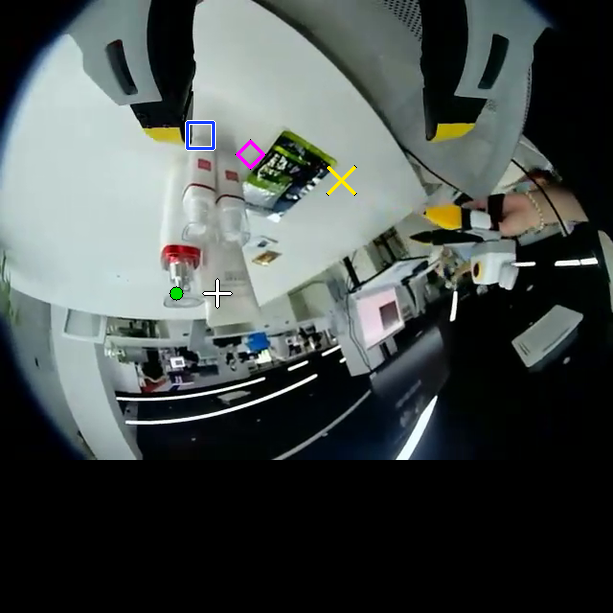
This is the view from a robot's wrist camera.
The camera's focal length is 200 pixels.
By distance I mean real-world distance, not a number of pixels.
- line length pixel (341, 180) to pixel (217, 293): 275 mm
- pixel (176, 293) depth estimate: 140 mm
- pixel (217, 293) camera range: 173 mm
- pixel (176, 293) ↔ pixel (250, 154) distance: 187 mm
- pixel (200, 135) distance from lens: 190 mm
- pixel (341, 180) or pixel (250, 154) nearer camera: pixel (250, 154)
